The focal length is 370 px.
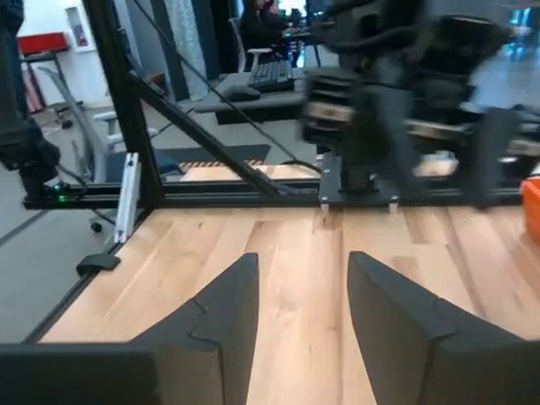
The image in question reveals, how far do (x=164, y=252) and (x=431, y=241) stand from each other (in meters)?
0.376

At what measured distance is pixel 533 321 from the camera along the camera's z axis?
35.9 centimetres

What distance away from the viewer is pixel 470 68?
25.4 centimetres

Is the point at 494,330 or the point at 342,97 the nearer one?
the point at 494,330

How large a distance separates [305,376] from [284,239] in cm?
22.7

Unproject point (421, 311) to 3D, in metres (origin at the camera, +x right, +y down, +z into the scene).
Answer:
(0.029, 0.021, 0.069)

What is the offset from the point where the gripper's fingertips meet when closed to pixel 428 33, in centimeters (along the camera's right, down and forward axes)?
(9.4, -13.2, 13.2)

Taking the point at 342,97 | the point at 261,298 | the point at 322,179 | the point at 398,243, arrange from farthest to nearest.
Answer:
1. the point at 322,179
2. the point at 398,243
3. the point at 261,298
4. the point at 342,97

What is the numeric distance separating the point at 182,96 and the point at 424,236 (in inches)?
198.79

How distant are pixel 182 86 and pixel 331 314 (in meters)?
5.115

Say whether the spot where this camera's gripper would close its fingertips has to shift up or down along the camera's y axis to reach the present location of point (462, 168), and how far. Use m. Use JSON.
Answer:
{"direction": "up", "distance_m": 0.044}

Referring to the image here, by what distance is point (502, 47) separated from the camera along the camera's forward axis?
0.785ft

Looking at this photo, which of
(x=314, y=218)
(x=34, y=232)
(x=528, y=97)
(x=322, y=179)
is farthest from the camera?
(x=528, y=97)

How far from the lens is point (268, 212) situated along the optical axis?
0.609 metres

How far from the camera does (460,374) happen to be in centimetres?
5.4

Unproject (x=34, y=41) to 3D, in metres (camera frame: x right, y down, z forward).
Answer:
(-3.142, -2.153, 4.839)

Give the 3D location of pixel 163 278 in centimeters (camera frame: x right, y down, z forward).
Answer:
(-14.1, 10.0, 48.1)

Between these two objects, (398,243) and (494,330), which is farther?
(398,243)

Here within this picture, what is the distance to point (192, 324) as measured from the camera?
0.062m

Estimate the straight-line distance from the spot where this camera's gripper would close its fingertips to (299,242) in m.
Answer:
0.417

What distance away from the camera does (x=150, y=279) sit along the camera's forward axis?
48.2 centimetres

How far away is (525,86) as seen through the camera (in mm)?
4182

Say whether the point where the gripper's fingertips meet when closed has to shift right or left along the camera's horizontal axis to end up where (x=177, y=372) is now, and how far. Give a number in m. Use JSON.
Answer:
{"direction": "left", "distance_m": 0.020}

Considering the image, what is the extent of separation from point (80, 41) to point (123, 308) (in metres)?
5.663

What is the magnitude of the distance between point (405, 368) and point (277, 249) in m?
0.446

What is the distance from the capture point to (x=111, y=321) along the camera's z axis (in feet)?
1.383

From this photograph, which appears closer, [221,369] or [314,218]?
[221,369]
